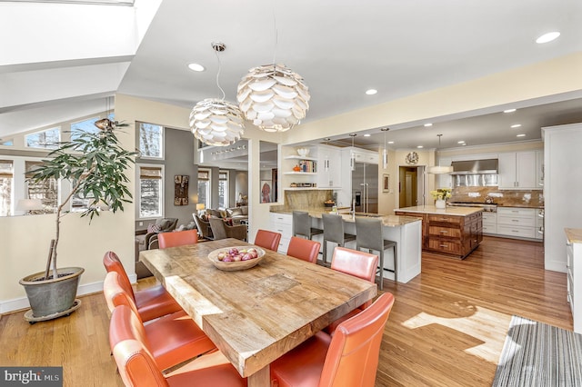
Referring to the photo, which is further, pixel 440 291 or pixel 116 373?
pixel 440 291

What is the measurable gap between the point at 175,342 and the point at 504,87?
12.6 ft

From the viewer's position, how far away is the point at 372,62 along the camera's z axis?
2562 mm

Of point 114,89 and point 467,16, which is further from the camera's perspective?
point 114,89

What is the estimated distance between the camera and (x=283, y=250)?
5.10 meters

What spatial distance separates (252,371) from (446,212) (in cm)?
510

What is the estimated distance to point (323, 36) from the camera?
2.12 meters

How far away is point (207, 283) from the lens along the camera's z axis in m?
1.63

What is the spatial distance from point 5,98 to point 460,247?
678cm

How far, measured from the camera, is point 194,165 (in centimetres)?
871

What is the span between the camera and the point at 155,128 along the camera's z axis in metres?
7.98

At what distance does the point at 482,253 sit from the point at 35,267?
282 inches

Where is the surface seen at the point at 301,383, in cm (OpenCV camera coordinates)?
(5, 88, 116)

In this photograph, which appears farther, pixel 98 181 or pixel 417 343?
pixel 98 181

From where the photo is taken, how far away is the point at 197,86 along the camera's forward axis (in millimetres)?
3178

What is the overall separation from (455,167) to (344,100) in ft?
18.0

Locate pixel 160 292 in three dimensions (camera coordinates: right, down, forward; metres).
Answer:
(-1.10, 0.84, 2.12)

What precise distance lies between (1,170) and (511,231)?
9.65 m

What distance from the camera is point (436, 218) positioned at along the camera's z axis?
16.1 feet

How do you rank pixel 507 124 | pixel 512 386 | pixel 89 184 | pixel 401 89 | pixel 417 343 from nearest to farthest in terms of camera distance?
pixel 512 386, pixel 417 343, pixel 89 184, pixel 401 89, pixel 507 124

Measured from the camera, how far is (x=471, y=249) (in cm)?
508

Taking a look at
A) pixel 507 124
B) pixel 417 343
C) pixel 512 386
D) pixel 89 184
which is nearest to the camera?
pixel 512 386

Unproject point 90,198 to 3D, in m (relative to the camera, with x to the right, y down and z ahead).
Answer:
(-2.52, 0.06, 3.16)
